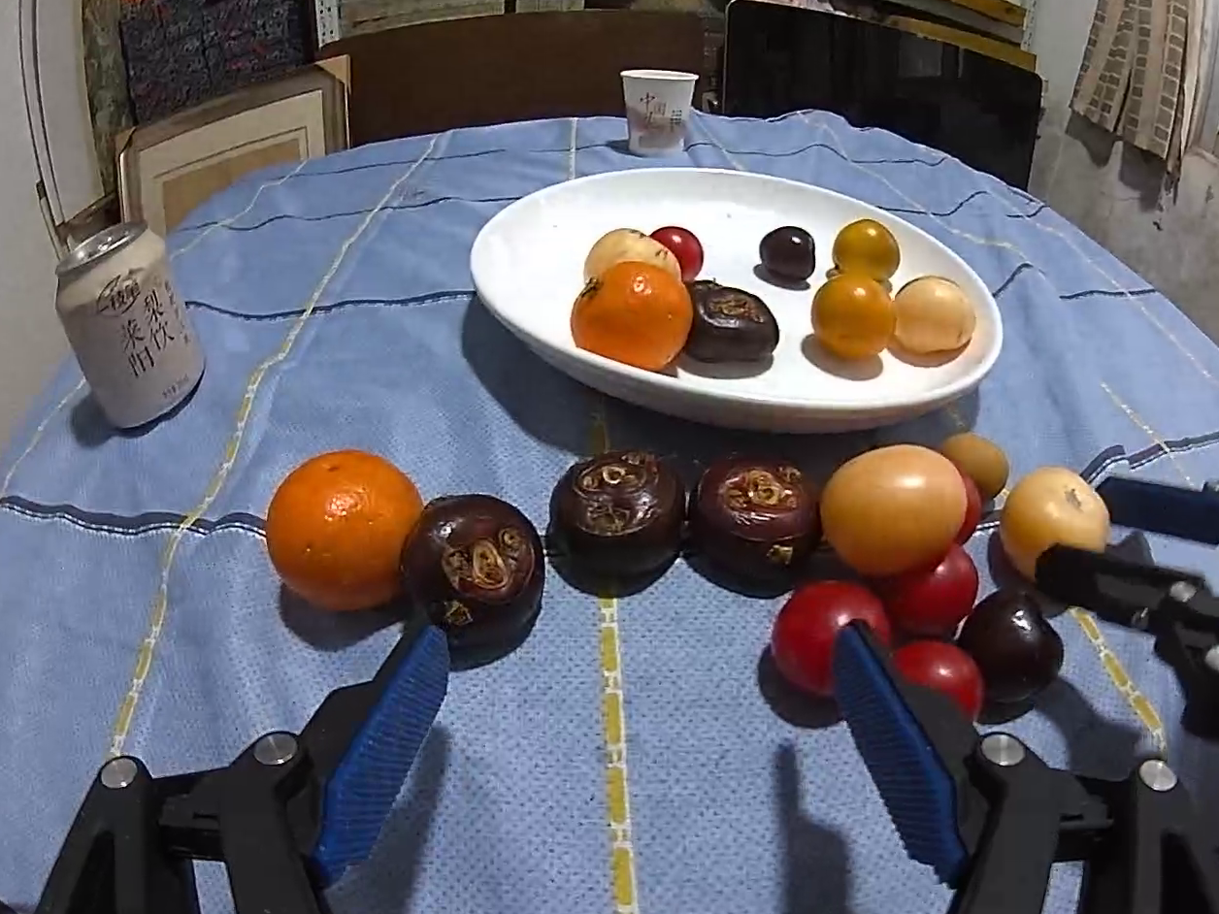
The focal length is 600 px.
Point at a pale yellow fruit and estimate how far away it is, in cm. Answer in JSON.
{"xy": [622, 245], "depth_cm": 23.7}
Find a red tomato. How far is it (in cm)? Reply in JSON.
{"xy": [821, 608], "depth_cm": 13.9}
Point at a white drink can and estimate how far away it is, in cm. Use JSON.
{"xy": [131, 376], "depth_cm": 19.8}
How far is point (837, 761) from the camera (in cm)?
13.3
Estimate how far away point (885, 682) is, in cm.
9.1
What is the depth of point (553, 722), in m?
0.141
